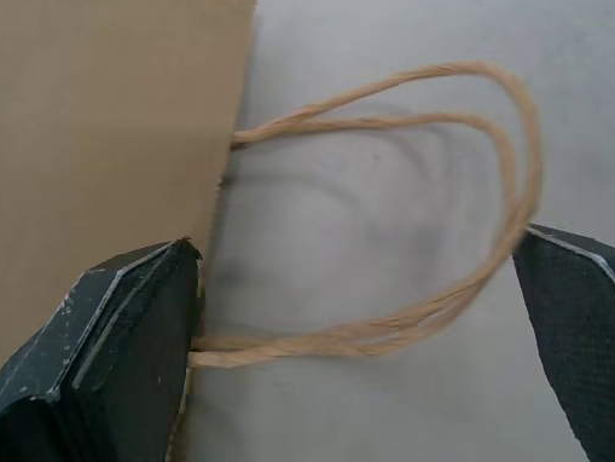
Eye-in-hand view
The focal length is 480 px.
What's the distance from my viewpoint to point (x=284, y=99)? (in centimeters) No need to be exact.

It's 16 centimeters away.

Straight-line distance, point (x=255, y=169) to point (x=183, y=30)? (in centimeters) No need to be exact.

Roughly 5 centimeters in a straight line.

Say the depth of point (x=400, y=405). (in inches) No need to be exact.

Roughly 4 inches from the viewpoint.

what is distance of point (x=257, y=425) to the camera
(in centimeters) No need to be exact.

About 12 centimeters from the camera.

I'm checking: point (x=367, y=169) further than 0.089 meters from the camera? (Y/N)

Y

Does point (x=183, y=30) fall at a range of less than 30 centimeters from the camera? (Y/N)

Y

